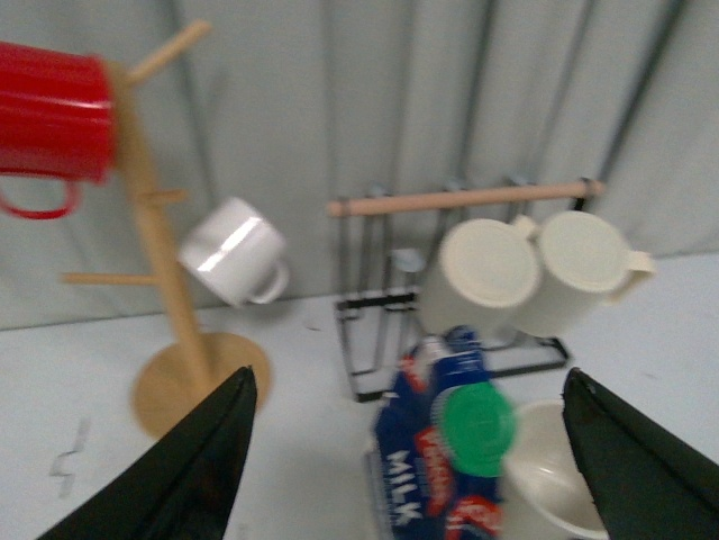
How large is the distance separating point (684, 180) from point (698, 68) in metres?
0.145

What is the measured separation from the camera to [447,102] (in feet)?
1.242

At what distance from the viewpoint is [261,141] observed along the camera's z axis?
360 millimetres

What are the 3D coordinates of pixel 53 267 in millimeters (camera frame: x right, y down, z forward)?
(-285, -9, 413)

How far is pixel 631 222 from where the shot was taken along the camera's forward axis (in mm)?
534

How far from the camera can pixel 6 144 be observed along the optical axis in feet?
0.688

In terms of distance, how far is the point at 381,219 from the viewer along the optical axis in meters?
0.428

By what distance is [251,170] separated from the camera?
377 millimetres

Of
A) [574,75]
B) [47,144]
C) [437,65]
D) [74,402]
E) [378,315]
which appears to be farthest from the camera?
[378,315]

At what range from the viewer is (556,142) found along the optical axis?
42.1 centimetres

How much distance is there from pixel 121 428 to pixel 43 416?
7.5 cm

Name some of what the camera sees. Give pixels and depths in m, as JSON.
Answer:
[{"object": "red mug", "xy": [51, 111], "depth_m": 0.212}, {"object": "small white mug", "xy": [233, 254], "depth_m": 0.339}]

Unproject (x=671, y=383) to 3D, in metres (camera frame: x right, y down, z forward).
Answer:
(0.316, 0.108, 0.451)

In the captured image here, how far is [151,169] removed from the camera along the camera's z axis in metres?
0.279

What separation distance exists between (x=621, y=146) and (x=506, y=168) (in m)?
0.126

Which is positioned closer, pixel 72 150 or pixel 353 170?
pixel 72 150

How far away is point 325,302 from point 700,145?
17.12 inches

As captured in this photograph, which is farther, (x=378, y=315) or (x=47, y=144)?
(x=378, y=315)
